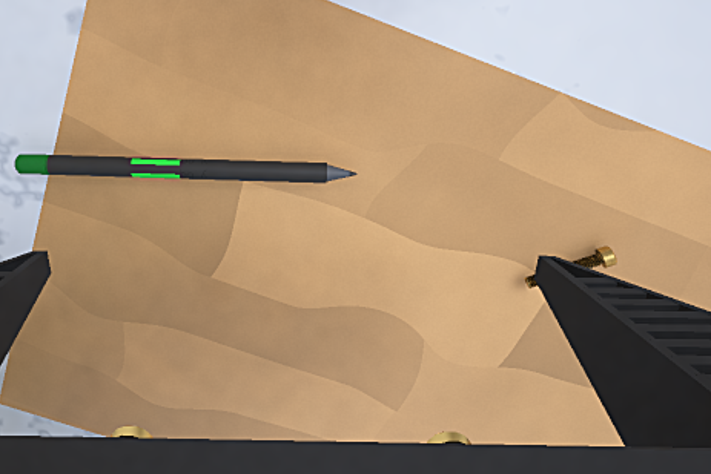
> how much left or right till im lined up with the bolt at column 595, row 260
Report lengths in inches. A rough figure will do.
right by 5
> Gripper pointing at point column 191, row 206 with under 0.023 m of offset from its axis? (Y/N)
N
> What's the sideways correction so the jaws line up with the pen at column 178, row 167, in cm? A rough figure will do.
left by 4
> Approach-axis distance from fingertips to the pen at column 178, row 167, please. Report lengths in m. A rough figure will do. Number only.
0.08
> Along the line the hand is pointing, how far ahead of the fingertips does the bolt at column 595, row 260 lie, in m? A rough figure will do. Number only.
0.08
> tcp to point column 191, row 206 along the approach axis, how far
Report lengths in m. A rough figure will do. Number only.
0.09
